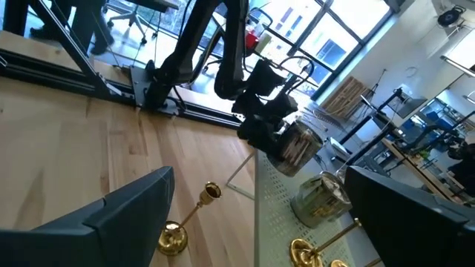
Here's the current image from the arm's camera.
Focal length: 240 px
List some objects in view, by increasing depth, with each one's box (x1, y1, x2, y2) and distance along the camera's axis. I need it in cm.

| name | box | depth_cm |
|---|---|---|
| perforated metal shelf | [255, 151, 356, 267] | 42.3 |
| gold candlestick holder | [158, 182, 222, 256] | 44.0 |
| office chair | [103, 3, 147, 44] | 304.5 |
| wooden pallet | [321, 76, 370, 119] | 561.8 |

